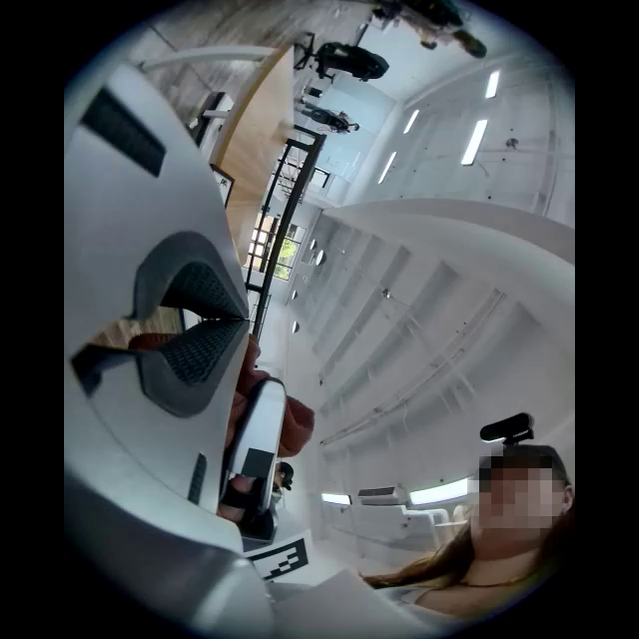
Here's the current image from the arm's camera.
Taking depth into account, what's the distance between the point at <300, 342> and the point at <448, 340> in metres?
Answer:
6.05m
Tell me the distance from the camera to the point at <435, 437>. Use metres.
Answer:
1.59m
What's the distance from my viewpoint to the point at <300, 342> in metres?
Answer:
7.14m
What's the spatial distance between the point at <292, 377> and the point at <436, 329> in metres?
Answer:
5.42m
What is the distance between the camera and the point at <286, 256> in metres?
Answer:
7.88m
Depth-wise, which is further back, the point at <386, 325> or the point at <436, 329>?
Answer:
The point at <386, 325>
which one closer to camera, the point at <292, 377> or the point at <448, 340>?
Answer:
The point at <448, 340>
